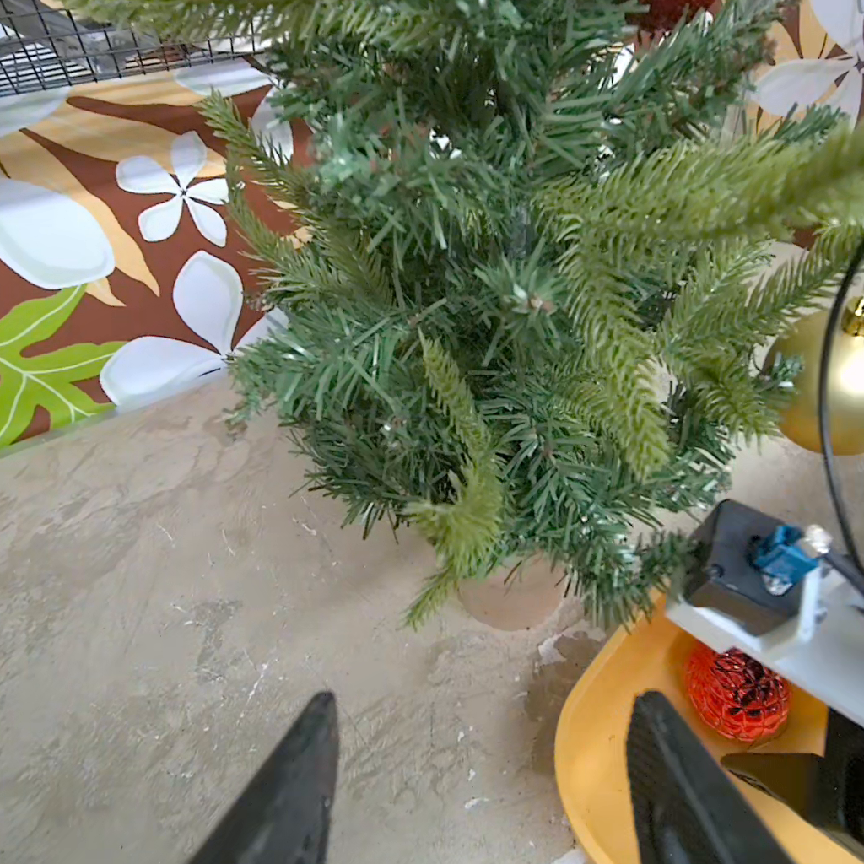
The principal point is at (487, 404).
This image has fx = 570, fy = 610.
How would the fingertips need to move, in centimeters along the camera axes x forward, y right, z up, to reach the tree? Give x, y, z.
(10.3, 1.0, 5.7)
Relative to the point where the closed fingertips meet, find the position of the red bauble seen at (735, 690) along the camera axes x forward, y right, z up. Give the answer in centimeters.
(20.7, 13.2, -9.2)
